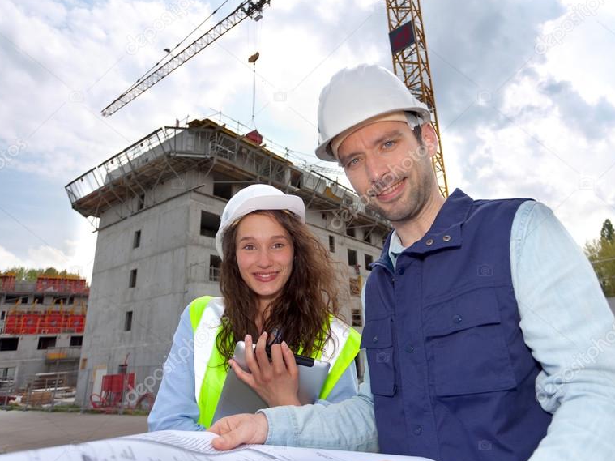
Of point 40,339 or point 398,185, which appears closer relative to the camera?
point 398,185

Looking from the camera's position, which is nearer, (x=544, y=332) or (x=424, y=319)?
(x=544, y=332)

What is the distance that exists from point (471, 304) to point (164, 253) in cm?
1915

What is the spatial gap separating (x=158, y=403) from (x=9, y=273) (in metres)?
61.6

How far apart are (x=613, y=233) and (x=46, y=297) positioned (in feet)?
232

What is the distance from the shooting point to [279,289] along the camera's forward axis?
2393mm

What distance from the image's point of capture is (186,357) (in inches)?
84.5

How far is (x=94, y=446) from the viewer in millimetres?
814

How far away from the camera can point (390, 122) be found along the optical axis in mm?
1561

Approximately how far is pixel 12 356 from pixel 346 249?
33.0 m

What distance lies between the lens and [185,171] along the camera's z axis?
20.2 meters

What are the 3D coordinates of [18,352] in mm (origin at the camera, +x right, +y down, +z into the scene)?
(-26446, 11250, 37523)

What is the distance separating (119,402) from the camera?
56.3 feet

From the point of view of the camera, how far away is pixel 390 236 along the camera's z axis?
170cm

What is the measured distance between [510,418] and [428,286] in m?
0.46

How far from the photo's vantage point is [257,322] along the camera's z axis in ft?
7.77

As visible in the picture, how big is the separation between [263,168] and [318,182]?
379cm

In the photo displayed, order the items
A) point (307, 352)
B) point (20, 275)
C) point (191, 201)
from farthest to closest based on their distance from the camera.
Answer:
1. point (20, 275)
2. point (191, 201)
3. point (307, 352)

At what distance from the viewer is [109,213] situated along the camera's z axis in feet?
78.2

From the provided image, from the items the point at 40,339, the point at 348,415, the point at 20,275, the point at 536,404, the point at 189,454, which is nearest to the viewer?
the point at 189,454

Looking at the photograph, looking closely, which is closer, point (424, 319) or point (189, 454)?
point (189, 454)

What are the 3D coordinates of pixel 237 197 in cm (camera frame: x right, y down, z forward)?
(-44, -21, 249)

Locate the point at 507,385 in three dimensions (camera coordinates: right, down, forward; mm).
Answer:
(583, 450, 1064)
